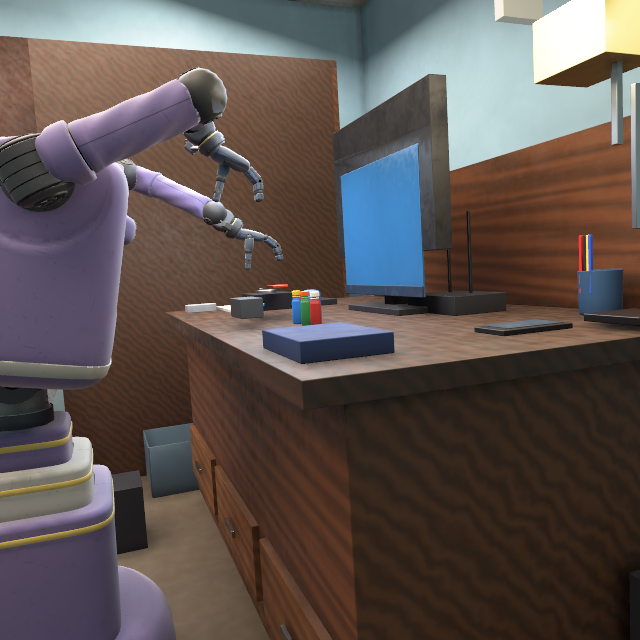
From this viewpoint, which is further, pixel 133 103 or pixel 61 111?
pixel 61 111

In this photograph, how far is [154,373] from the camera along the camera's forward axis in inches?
106.21

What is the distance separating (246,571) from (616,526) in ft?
2.945

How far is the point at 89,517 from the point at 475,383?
31.05 inches

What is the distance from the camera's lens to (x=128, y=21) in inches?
130.96

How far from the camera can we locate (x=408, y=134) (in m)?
1.501

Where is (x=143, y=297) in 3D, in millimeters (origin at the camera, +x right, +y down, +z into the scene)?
(-809, -103, 2658)

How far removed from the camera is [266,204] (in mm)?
2834

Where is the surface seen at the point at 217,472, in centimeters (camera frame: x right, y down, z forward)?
(-31.5, 46.9, 178.2)

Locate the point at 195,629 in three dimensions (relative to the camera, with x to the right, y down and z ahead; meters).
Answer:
(-0.326, 0.810, 1.519)

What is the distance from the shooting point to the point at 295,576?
112.1 centimetres

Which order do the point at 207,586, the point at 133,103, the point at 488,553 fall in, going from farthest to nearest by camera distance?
the point at 207,586, the point at 133,103, the point at 488,553

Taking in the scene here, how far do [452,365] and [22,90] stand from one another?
10.272 feet

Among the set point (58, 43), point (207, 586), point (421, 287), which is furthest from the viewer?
point (58, 43)

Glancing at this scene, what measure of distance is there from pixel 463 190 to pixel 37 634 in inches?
64.44

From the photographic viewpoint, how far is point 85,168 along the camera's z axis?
0.955m

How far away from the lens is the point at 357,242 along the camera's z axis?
184.5 centimetres

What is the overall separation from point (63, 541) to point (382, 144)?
125.3cm

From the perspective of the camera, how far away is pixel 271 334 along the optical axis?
101.8cm

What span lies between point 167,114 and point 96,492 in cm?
79.2

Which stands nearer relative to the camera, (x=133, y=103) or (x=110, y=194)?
(x=133, y=103)

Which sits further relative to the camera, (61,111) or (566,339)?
(61,111)

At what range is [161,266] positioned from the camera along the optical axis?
2.678 m
